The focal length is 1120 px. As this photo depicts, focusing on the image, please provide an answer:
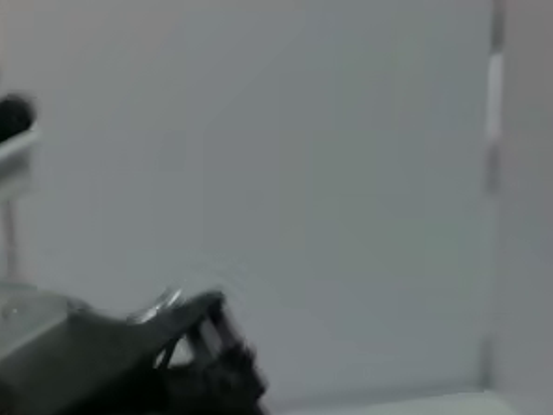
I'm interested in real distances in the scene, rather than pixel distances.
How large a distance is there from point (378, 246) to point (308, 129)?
4.81 inches

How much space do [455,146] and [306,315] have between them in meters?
0.190

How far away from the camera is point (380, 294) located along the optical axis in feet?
3.153

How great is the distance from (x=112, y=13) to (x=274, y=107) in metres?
0.144

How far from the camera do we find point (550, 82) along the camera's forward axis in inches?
33.63

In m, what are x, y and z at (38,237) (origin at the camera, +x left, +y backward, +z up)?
(0.182, -0.872, -0.023)

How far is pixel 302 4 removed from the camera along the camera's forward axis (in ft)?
2.875

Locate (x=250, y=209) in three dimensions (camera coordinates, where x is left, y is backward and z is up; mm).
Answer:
(21, -910, -2)

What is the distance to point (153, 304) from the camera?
0.911 metres

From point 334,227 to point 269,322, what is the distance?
9.7 cm

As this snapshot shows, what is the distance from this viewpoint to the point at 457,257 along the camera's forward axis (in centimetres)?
97.0

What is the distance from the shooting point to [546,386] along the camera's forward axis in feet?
2.977

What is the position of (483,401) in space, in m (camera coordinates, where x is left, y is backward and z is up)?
(-0.179, -0.971, -0.168)

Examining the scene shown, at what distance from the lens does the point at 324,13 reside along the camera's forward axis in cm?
88.3

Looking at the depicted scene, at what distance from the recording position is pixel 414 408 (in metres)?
0.959

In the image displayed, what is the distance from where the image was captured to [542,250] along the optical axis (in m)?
0.890

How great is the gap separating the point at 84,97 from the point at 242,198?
0.148 metres

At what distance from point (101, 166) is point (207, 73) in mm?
108
